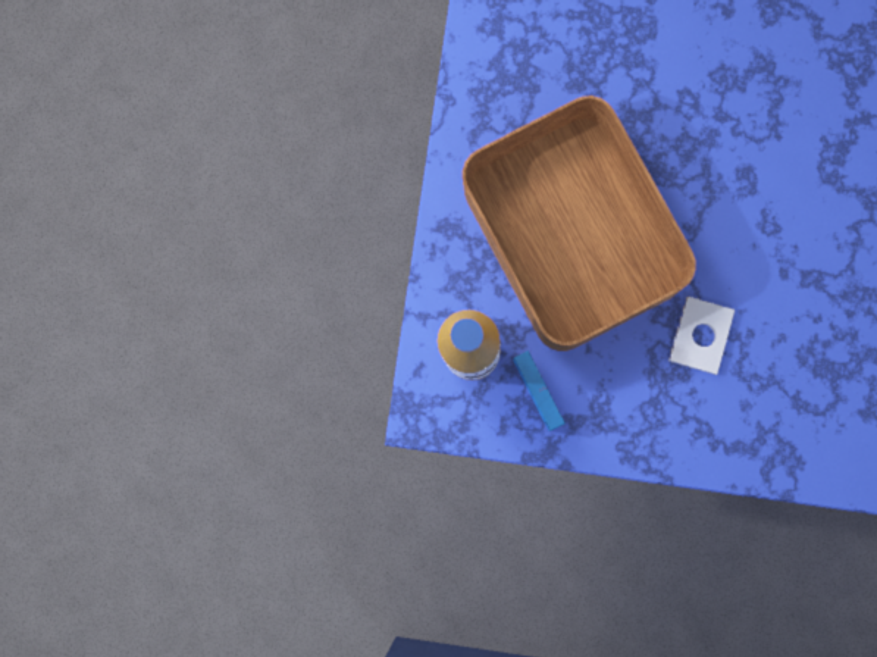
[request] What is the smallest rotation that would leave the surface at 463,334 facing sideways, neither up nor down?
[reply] about 90 degrees
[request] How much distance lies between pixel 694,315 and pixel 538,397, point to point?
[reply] about 0.198 metres
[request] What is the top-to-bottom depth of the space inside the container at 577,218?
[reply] about 0.063 metres
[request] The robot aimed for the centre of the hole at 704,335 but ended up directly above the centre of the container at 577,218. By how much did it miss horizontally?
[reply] about 0.183 metres
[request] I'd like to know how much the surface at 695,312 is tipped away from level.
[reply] about 0 degrees
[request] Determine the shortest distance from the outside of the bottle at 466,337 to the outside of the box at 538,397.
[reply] about 0.016 metres
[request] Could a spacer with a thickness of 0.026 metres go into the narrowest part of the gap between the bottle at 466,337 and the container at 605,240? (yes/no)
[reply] yes
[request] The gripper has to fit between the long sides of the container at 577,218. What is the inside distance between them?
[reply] about 0.171 metres
